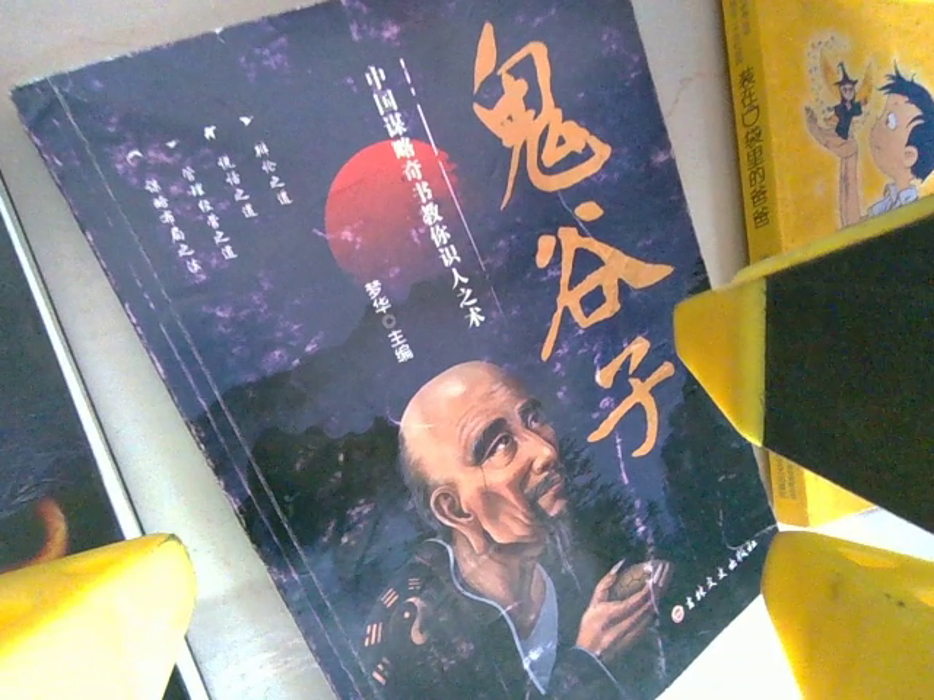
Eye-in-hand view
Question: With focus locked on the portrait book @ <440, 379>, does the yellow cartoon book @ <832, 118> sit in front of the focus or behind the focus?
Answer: behind the focus

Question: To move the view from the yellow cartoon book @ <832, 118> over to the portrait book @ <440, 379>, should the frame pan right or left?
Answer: left

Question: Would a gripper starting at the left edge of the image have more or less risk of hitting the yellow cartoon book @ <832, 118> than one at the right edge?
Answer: less

